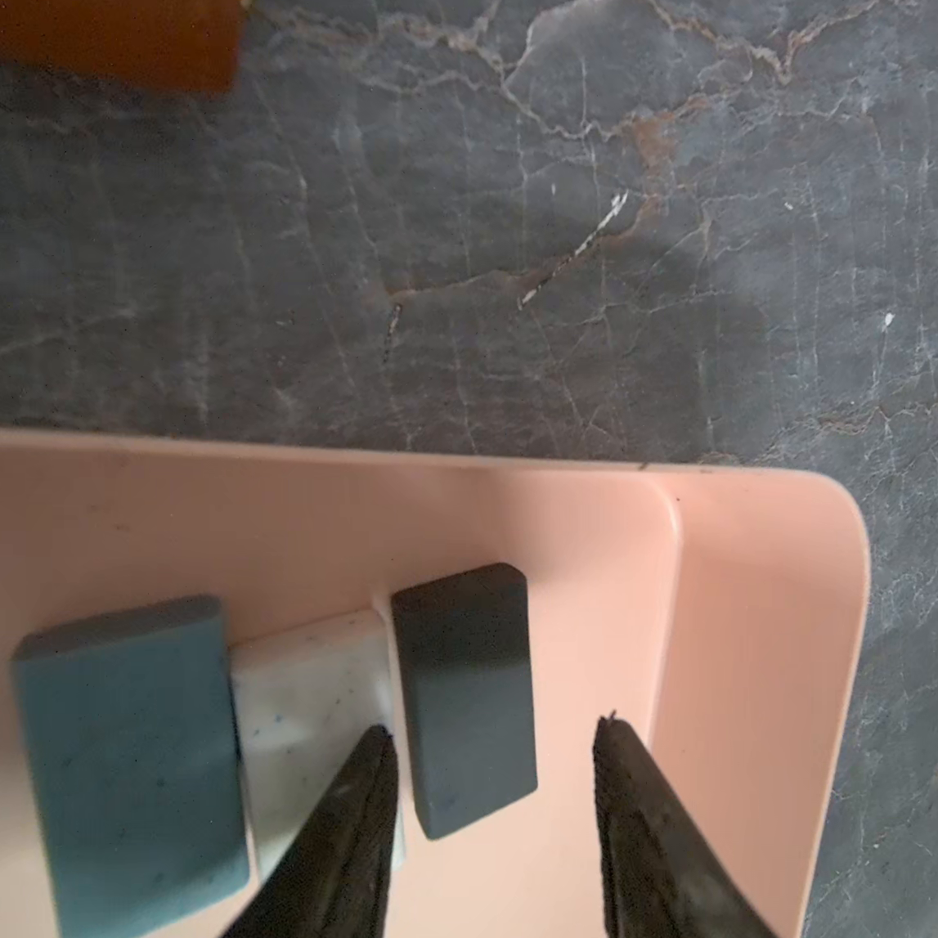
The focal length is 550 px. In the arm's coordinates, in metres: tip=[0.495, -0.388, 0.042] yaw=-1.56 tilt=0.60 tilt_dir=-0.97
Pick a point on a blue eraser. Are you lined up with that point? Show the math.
Blue eraser: pixel (133, 770)
Spot straight below the gripper: (482, 745)
Offset right in the image: about -0.052 m
Offset up in the image: about 0.015 m (as if seen from straight overhead; perspective puts the point's pixel below the landing spot)
Image right, in the arm's axes = (cos(yaw), sin(yaw)) = (cos(-1.56), sin(-1.56)) = (0.011, -1.000)
Image up, in the arm's axes = (-sin(yaw), cos(yaw)) = (1.000, 0.011)
Move = offset right * image right + offset up * image up = -0.052 * (0.011, -1.000) + 0.015 * (1.000, 0.011) = (0.014, 0.052) m
Target = tip + move = (0.495, -0.388) + (0.014, 0.052) = (0.509, -0.336) m
Length of the move = sqrt(0.014^2 + 0.052^2) = 0.054 m
Lined up (within 0.02 m)? 0.054 >= 0.02, so no
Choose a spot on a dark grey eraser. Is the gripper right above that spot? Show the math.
Dark grey eraser: pixel (464, 698)
Spot straight below the gripper: (482, 745)
Offset right in the image: about -0.004 m
Offset up in the image: about 0.010 m
Image right, in the arm's axes = (cos(yaw), sin(yaw)) = (cos(-1.56), sin(-1.56)) = (0.011, -1.000)
Image up, in the arm's axes = (-sin(yaw), cos(yaw)) = (1.000, 0.011)
Move = offset right * image right + offset up * image up = -0.004 * (0.011, -1.000) + 0.010 * (1.000, 0.011) = (0.010, 0.004) m
Target = tip + move = (0.495, -0.388) + (0.010, 0.004) = (0.505, -0.384) m
Length of the move = sqrt(0.010^2 + 0.004^2) = 0.011 m
Lined up (within 0.02 m)? 0.011 < 0.02, so yes
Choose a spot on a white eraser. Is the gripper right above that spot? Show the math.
White eraser: pixel (307, 703)
Spot straight below the gripper: (482, 745)
Offset right in the image: about -0.030 m
Offset up in the image: about 0.016 m
Image right, in the arm's axes = (cos(yaw), sin(yaw)) = (cos(-1.56), sin(-1.56)) = (0.011, -1.000)
Image up, in the arm's axes = (-sin(yaw), cos(yaw)) = (1.000, 0.011)
Move = offset right * image right + offset up * image up = -0.030 * (0.011, -1.000) + 0.016 * (1.000, 0.011) = (0.016, 0.030) m
Target = tip + move = (0.495, -0.388) + (0.016, 0.030) = (0.511, -0.358) m
Length of the move = sqrt(0.016^2 + 0.030^2) = 0.034 m
Lined up (within 0.02 m)? 0.034 >= 0.02, so no
